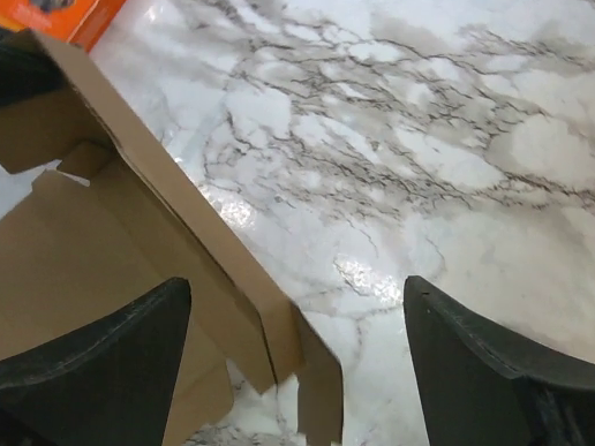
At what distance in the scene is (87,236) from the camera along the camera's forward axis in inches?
10.10

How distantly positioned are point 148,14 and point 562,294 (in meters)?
0.316

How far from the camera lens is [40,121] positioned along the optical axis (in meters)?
0.201

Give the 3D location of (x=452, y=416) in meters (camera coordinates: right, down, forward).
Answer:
(0.034, 0.043, 0.098)

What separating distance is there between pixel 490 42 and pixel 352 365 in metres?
0.232

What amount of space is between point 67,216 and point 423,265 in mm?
210

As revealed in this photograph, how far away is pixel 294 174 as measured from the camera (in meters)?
0.279

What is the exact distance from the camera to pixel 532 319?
27.7 cm

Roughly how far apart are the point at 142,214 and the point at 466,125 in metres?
0.208

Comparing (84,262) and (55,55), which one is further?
(84,262)

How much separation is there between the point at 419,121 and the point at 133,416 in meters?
0.244

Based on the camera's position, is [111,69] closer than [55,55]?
No

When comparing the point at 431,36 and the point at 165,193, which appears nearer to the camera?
the point at 165,193

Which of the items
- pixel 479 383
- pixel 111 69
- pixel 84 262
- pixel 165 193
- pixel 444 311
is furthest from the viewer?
pixel 111 69

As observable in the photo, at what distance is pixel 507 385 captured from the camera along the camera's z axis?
0.069 meters

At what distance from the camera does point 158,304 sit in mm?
123

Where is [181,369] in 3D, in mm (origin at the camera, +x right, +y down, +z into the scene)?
(-63, 79, 246)

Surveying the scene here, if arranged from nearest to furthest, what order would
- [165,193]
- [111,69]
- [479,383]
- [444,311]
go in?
[479,383] < [444,311] < [165,193] < [111,69]

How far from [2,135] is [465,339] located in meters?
0.202

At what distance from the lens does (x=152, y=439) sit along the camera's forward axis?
0.117m

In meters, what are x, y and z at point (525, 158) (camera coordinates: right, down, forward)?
(0.150, -0.042, 0.291)

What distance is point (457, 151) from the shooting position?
0.288m

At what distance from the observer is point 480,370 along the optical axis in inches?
3.20
